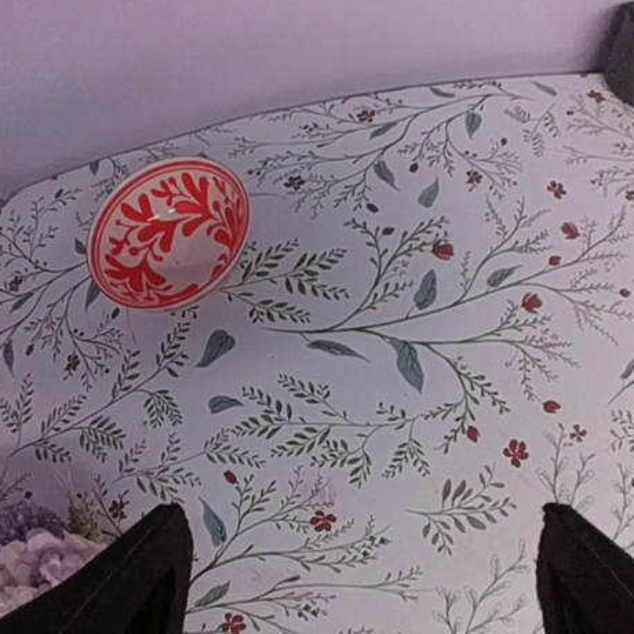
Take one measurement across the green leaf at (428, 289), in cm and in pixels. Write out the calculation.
Physical span ≈ 2.7 cm
Edge pixels: (419, 309), (435, 275)
Apparent span = √((435 - 419)² + (309 - 275)²) = 38 px
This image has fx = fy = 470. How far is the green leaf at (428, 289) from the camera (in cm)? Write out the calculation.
Depth = focal length · physical span / apparent span = 470 · 2.7 / 38 = 33.4 cm
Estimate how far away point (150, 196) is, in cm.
31.2
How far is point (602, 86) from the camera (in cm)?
41.3
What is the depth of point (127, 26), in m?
0.285
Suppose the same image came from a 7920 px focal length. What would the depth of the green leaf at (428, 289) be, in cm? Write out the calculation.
Depth = focal length · physical span / apparent span = 7920 · 2.7 / 38 = 562.7 cm
